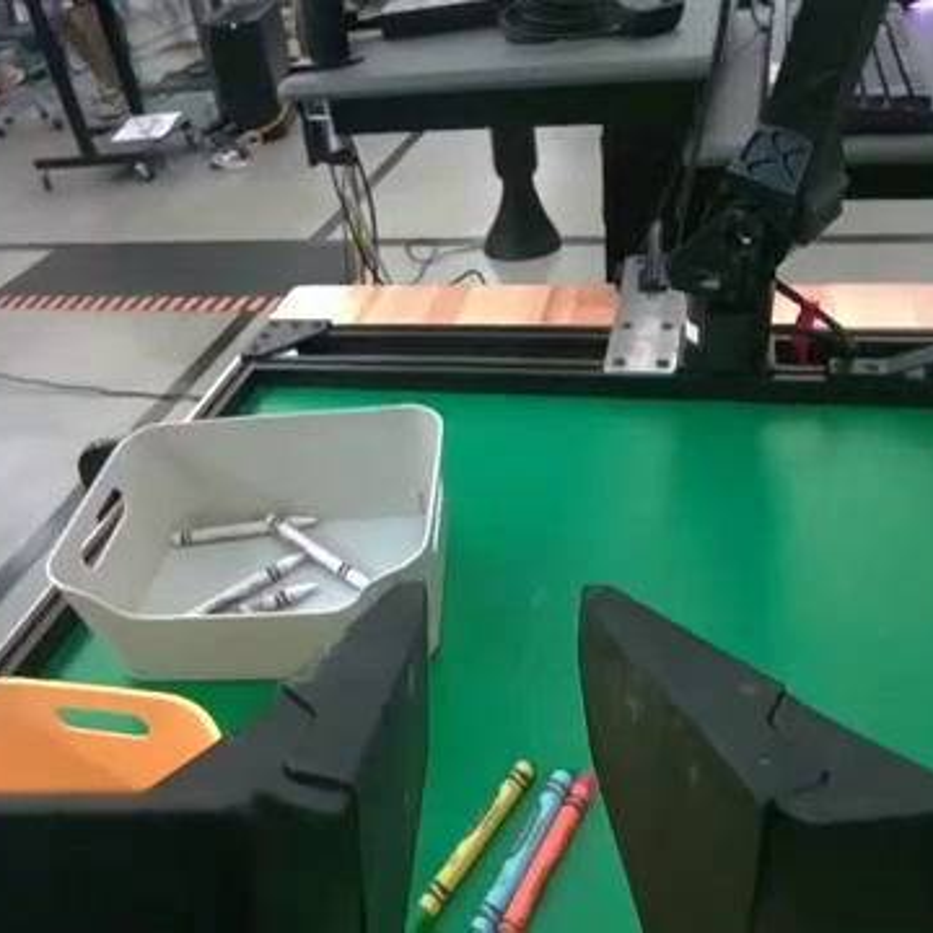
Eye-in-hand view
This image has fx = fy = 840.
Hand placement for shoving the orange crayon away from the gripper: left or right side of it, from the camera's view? Left.
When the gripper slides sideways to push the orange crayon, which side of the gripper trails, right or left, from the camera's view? Left.
